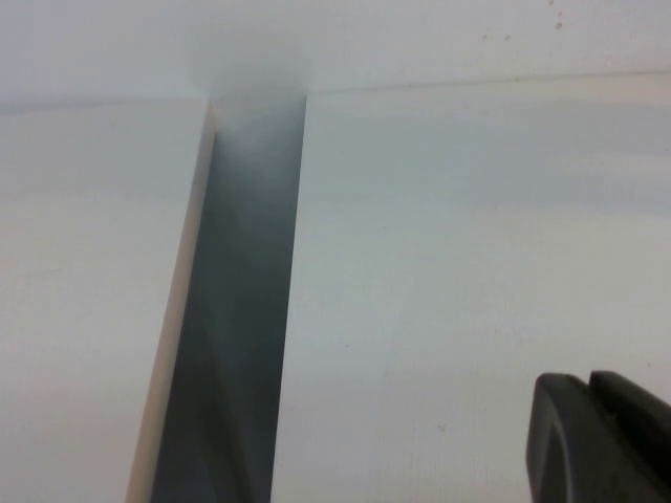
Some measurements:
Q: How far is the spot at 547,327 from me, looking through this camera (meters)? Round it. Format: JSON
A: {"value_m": 0.34}
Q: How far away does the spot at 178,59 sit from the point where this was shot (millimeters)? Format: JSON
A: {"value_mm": 615}
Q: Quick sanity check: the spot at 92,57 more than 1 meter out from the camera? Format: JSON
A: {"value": false}
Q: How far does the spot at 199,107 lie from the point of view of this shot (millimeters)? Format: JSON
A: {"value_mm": 631}
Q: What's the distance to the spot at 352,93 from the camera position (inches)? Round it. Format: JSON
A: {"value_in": 24}
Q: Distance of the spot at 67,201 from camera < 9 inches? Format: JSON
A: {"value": false}
